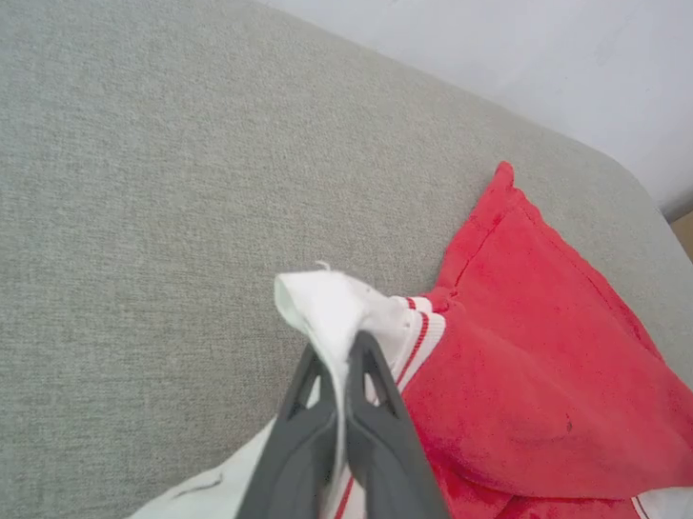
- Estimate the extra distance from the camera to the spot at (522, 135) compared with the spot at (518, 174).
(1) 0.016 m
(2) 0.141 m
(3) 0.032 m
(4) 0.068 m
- 4
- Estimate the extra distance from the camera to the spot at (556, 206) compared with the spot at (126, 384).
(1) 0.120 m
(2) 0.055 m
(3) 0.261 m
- 3
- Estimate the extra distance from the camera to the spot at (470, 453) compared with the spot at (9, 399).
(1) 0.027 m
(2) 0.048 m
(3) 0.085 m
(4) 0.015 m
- 2
